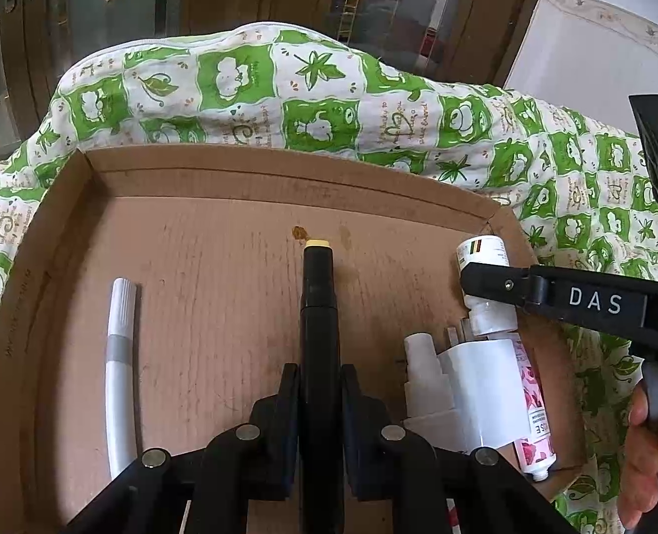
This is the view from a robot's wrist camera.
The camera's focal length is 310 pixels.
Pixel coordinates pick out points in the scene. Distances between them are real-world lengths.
Query: Give me the direct distance from the point at (x=145, y=407) to the point at (x=538, y=238). Tell me briefly.
Result: Roughly 31.2 cm in a straight line.
Query: Is the point at (x=223, y=170) out past 30 cm from the camera? Answer yes or no.
Result: No
Query: What's the distance from my viewpoint to the point at (x=145, y=407)? Tell me briefly.
Result: 10.4 cm from the camera.
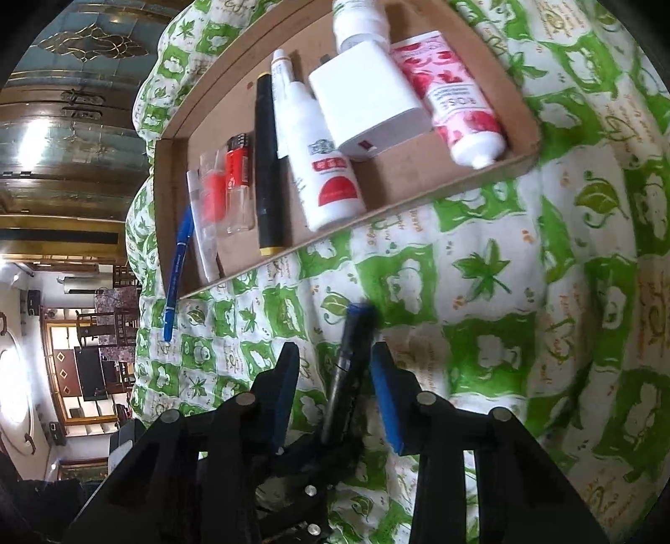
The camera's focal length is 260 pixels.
Query: Give me the direct distance from the point at (x=340, y=80) to the point at (x=392, y=407). Tell me briefly.
Result: Roughly 14.3 cm in a straight line.
Query: Is the point at (x=303, y=192) out past 8.9 cm from the camera? Answer yes or no.
Result: Yes
Query: What's the distance from my viewpoint to the point at (x=507, y=382)? Tell me briefly.
Result: 8.7 cm from the camera.
